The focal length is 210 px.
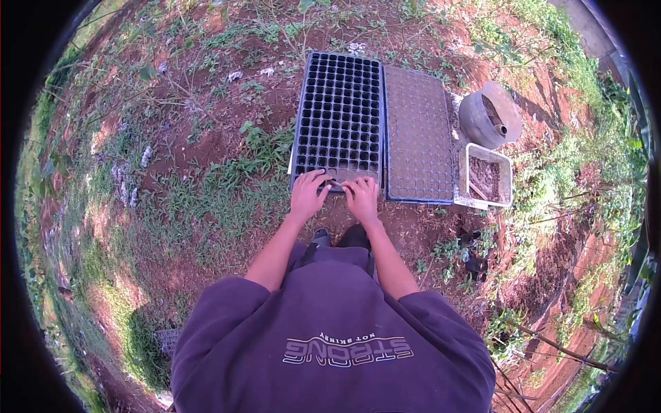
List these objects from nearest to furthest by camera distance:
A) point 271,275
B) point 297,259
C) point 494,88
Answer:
point 271,275 < point 297,259 < point 494,88

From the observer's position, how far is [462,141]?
74.6 centimetres

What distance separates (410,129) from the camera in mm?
669

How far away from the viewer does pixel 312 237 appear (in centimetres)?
136.9

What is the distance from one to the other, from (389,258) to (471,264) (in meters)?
1.369

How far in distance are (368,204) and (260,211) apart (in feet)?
3.375

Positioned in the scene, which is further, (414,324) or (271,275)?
(271,275)

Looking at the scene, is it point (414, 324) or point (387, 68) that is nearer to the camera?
point (414, 324)

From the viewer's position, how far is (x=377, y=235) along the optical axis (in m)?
0.502

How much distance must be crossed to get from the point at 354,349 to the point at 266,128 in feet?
4.757

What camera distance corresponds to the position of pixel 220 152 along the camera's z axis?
4.312 ft

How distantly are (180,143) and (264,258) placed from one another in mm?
1549

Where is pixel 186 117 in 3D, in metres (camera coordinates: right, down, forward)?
(-1.352, -0.805, 1.386)

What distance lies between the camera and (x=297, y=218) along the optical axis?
497 millimetres

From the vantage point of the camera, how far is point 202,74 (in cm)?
131.6

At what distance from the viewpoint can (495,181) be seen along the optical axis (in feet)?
2.479

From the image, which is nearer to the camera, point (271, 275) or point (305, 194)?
point (271, 275)

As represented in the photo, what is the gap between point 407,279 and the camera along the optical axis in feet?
1.345

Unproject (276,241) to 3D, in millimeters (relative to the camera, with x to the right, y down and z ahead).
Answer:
(-133, 70, 431)

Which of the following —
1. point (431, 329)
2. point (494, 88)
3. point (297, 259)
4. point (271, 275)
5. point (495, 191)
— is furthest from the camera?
point (495, 191)

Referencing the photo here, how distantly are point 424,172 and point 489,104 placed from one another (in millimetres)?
499

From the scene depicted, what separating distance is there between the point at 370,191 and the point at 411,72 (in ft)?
1.811

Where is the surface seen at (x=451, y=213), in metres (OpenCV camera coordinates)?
(0.847, 0.038, 1.433)
